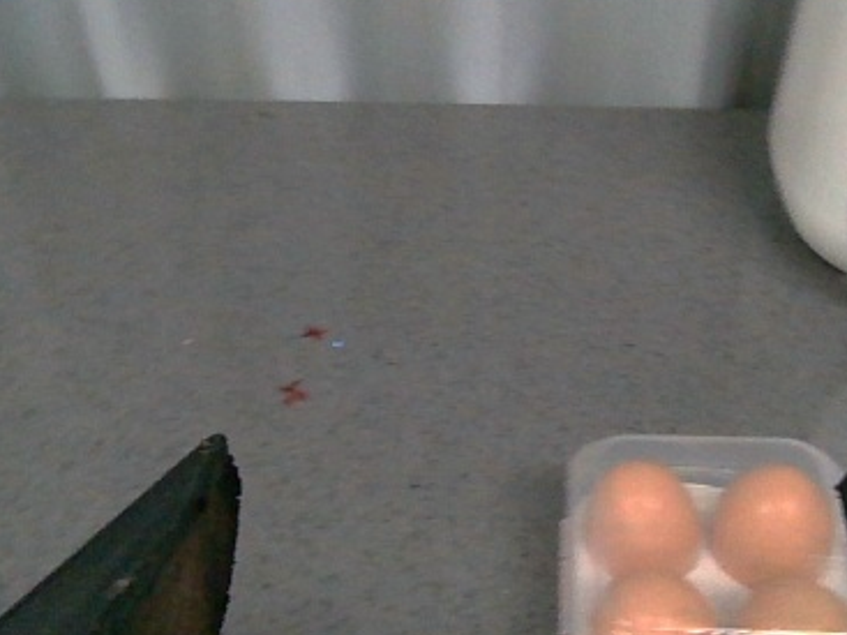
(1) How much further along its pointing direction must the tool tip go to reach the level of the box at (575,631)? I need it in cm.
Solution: approximately 12.1 cm
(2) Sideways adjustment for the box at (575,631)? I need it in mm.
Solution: right: 30 mm
